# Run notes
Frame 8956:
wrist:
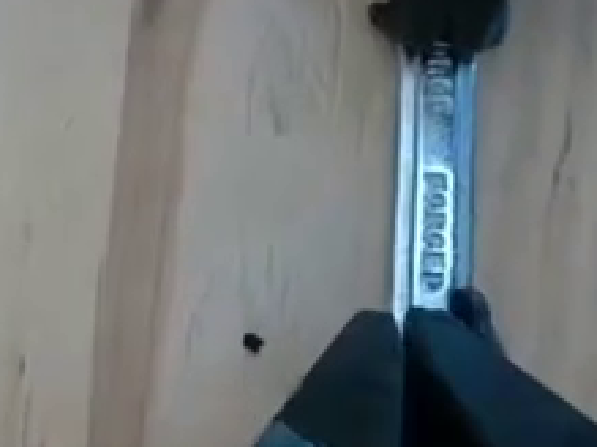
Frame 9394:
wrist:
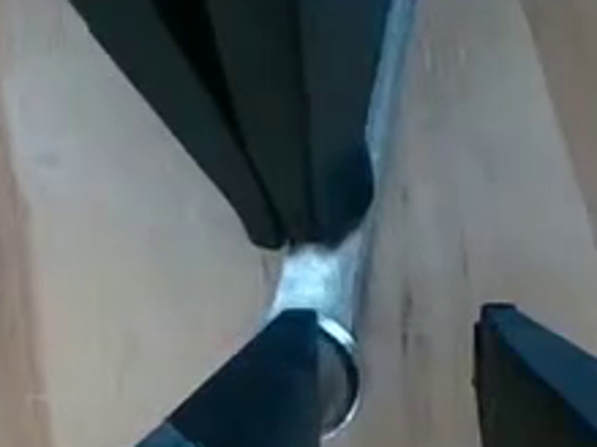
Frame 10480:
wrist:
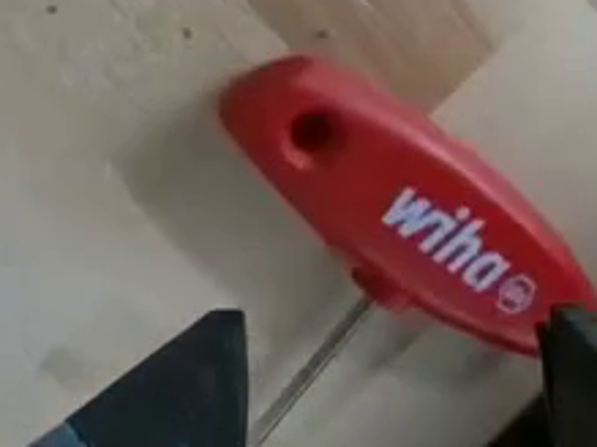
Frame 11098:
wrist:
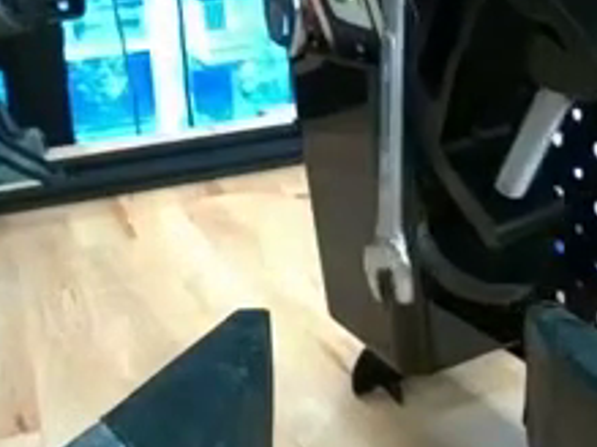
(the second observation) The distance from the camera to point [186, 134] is eleven centimetres.
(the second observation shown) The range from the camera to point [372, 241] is twelve centimetres.
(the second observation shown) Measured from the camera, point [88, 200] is thirteen centimetres away.
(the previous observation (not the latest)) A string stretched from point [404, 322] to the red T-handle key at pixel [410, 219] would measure three centimetres.
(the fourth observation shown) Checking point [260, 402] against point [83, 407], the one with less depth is point [260, 402].
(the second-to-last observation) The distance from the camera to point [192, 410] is eight centimetres.
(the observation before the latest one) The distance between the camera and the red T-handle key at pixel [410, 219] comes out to thirteen centimetres.
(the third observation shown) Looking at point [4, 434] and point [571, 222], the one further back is point [571, 222].
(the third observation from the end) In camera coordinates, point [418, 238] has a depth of twelve centimetres.
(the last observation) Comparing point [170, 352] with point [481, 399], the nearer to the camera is point [481, 399].
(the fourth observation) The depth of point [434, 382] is forty-five centimetres.
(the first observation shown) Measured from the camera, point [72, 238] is ten centimetres away.
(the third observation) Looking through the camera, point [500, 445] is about seventeen centimetres away.
